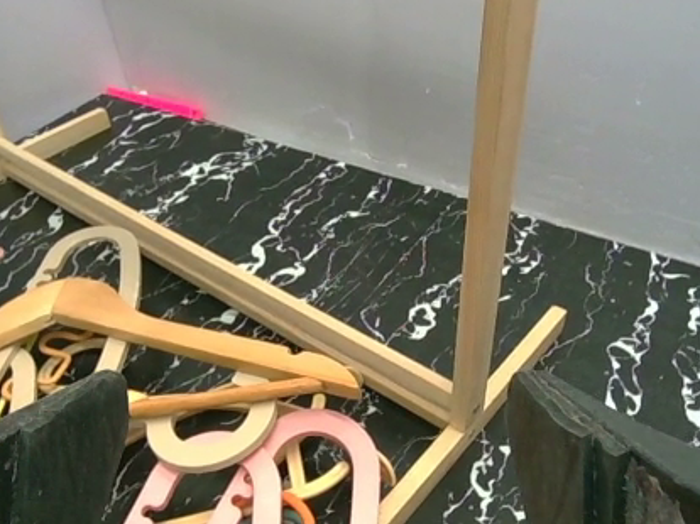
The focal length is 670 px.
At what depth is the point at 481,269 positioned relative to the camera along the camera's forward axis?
1.115ft

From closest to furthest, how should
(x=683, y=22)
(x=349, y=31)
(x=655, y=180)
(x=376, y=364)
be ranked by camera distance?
(x=376, y=364), (x=683, y=22), (x=655, y=180), (x=349, y=31)

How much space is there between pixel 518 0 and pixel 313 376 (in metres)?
0.229

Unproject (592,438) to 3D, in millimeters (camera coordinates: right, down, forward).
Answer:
(37, 27, 100)

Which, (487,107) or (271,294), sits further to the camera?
(271,294)

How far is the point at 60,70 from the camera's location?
846mm

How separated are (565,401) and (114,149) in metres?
0.752

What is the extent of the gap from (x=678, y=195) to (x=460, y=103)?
0.213 meters

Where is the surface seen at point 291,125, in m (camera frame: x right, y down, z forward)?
(-0.068, -0.157, 0.788)

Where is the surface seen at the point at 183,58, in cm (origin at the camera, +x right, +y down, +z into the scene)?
(-20.5, -25.0, 83.6)

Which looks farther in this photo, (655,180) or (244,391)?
(655,180)

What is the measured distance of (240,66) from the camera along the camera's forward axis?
0.786m

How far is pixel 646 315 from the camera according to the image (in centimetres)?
53.7

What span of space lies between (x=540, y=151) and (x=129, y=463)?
0.445 m

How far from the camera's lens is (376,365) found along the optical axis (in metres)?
0.467

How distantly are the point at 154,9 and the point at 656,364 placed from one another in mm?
683

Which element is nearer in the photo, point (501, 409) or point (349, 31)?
point (501, 409)

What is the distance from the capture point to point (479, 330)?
0.374 metres

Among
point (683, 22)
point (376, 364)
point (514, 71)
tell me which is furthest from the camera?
point (683, 22)

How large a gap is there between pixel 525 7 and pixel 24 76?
2.368ft

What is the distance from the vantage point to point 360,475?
14.82 inches

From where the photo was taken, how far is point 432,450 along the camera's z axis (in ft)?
1.372

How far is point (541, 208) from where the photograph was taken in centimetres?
65.2
